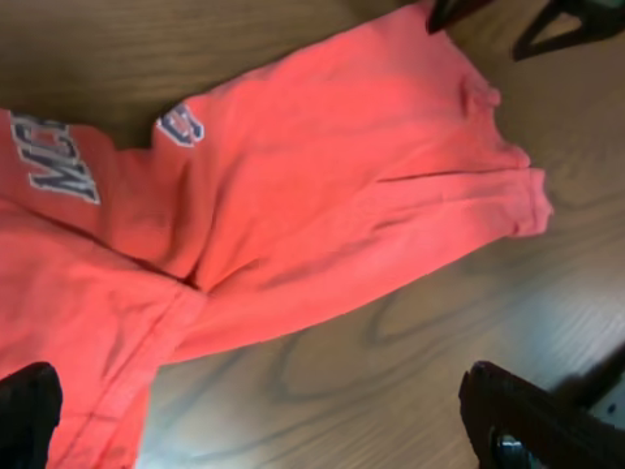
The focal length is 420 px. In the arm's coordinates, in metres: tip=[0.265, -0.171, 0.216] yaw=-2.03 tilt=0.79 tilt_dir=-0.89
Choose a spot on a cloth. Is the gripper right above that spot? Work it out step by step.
Cloth: at (70, 253)
Where the gripper would land: (144, 354)
Error right in the picture ~ -0.050 m
Error up in the picture ~ 0.062 m
Picture right, in the arm's axes = (cos(yaw), sin(yaw)) = (cos(-2.03), sin(-2.03)) = (-0.443, -0.896)
Picture up, in the arm's axes = (-sin(yaw), cos(yaw)) = (0.896, -0.443)
Move = error right * picture right + error up * picture up = -0.050 * (-0.443, -0.896) + 0.062 * (0.896, -0.443) = (0.078, 0.017) m
Target = tip + move = (0.265, -0.171) + (0.078, 0.017) = (0.343, -0.154) m
Distance to move = sqrt(0.078**2 + 0.017**2) = 0.080 m
Lined up (within 0.02 m)? 0.080 >= 0.02, so no
